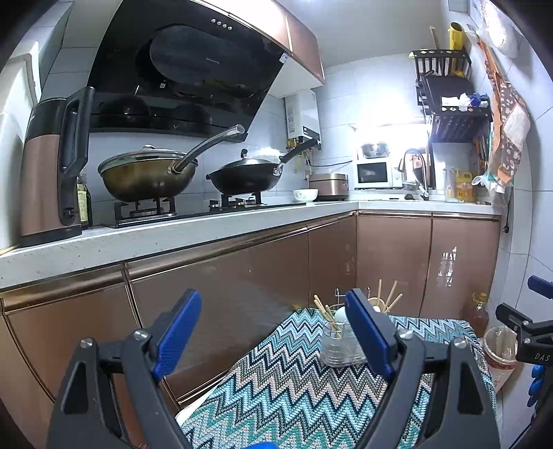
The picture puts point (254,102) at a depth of 971 mm.
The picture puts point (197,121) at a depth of 866 mm.
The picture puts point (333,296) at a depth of 949 mm.
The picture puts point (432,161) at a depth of 1210 mm.
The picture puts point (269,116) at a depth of 1388 mm.
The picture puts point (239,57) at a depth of 661 mm.
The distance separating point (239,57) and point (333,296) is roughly 1165 mm.
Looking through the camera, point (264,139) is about 1366 mm away.
